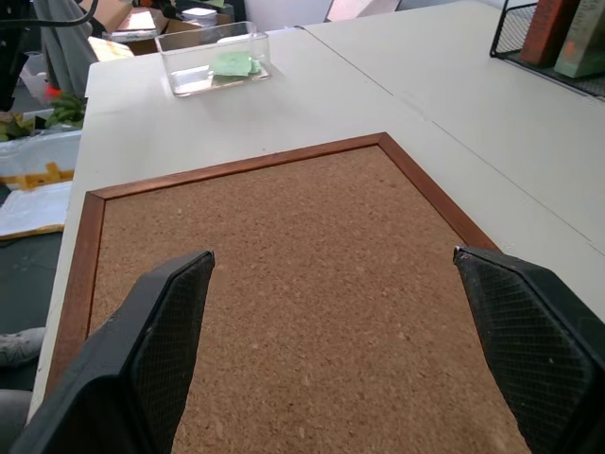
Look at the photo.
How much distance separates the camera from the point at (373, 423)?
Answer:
From the viewpoint of this photo, the point at (373, 423) is 7.0 inches away.
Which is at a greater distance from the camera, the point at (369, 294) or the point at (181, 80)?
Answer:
In this photo, of the point at (369, 294) and the point at (181, 80), the more distant one is the point at (181, 80).
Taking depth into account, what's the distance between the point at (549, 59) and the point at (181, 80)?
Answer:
Taking depth into account, the point at (549, 59) and the point at (181, 80) are 19.3 inches apart.
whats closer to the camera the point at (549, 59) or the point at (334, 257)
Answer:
In the comparison between the point at (549, 59) and the point at (334, 257), the closer to the camera is the point at (334, 257).
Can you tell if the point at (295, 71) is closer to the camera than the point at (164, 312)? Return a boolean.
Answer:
False
